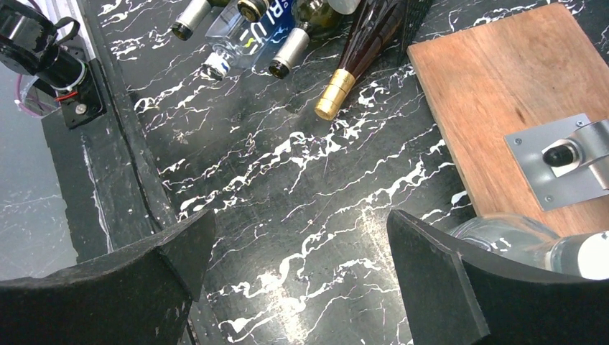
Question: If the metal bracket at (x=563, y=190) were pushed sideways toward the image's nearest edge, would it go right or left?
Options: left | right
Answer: right

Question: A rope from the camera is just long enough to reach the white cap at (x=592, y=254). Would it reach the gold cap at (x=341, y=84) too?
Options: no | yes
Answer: no

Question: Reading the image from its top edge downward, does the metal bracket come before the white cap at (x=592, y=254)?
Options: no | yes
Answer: yes

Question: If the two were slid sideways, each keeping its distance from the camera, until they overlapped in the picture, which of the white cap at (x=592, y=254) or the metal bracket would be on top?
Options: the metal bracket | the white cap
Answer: the white cap

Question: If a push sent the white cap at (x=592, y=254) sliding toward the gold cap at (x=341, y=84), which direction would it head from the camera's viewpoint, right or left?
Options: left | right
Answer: left

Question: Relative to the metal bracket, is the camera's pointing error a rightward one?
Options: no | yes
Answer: no

